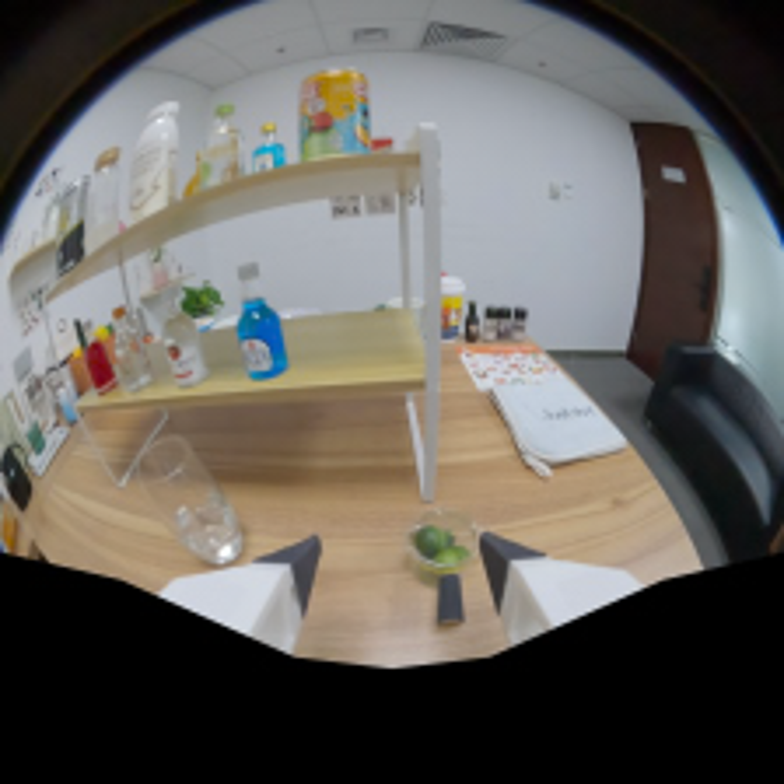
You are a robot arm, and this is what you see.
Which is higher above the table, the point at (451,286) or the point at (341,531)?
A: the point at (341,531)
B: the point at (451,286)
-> B
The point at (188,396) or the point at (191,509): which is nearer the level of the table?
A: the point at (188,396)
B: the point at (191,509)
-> B
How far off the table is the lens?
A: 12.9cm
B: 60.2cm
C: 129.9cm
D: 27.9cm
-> D
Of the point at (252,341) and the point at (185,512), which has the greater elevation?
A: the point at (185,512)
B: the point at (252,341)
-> B
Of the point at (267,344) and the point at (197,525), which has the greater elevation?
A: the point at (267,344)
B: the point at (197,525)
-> A
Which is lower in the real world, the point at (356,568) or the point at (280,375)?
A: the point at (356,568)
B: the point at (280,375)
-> A
